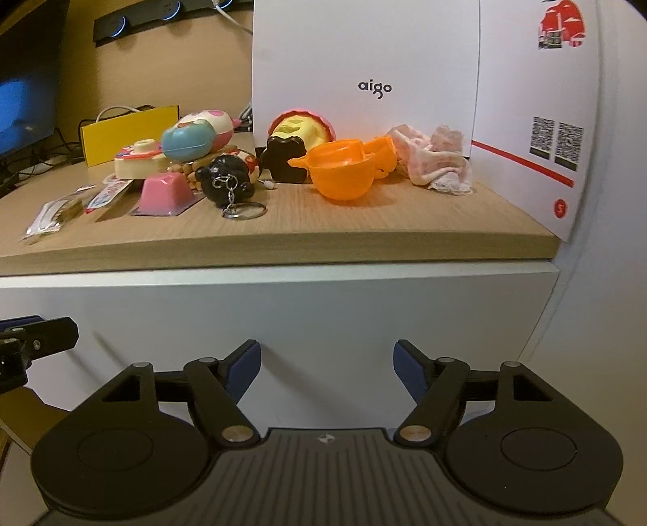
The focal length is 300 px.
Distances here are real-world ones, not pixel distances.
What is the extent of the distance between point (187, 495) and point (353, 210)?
0.15 m

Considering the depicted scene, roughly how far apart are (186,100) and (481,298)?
27.02 inches

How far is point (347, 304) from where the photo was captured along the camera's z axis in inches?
5.94

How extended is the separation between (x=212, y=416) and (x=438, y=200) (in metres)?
0.18

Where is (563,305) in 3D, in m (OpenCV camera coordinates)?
(0.155, 0.020, 0.156)

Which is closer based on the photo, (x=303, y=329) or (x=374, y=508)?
(x=374, y=508)

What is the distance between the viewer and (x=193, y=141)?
173 millimetres

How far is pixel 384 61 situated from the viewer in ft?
0.68

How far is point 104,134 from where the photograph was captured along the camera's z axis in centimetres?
36.7

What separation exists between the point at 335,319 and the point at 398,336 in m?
0.04

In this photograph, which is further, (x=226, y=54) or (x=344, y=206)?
(x=226, y=54)

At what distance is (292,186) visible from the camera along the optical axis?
0.20 metres

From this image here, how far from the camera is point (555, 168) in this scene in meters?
0.15

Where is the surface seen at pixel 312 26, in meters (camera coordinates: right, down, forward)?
(-0.015, -0.206, 0.187)

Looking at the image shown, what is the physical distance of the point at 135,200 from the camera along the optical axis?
0.19m

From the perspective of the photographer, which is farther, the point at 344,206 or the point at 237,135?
the point at 237,135

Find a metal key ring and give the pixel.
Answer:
(228, 179)

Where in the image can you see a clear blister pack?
(166,196)

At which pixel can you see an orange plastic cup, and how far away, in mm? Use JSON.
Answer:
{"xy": [342, 174], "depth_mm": 163}

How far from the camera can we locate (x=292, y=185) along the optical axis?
0.680 feet
